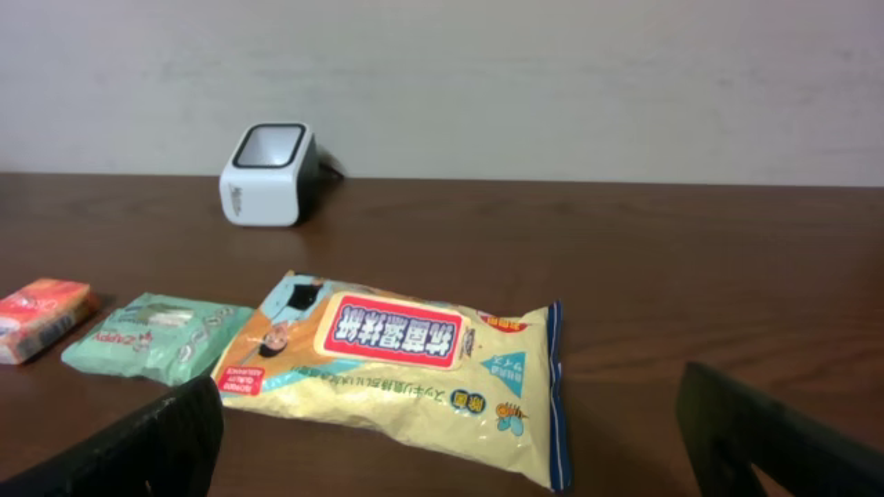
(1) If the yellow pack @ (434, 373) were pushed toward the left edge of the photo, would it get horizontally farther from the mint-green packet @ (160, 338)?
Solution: No
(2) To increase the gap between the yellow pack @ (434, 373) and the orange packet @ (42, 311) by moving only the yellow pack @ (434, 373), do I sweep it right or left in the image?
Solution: Right
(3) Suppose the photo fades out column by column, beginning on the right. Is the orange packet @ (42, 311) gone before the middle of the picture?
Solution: No
